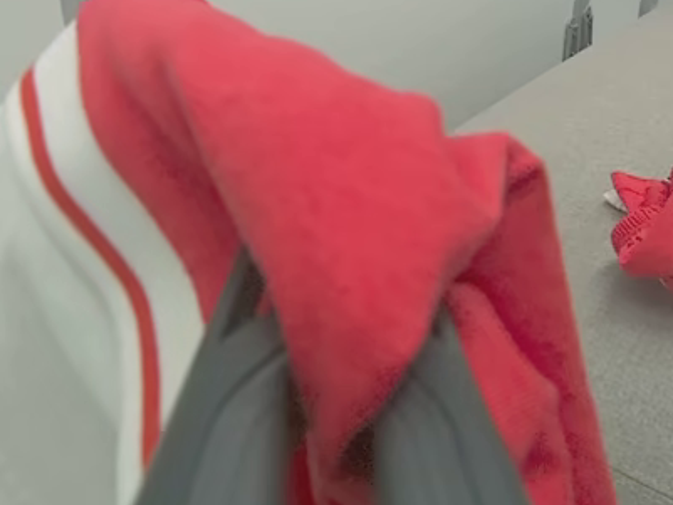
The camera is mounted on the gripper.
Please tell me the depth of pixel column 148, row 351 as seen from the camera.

11 centimetres

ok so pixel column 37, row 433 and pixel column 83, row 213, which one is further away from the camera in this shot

Pixel column 37, row 433

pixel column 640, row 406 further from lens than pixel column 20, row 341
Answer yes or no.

Yes

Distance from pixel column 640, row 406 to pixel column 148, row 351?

42 centimetres

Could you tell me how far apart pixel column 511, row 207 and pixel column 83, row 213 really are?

6 centimetres

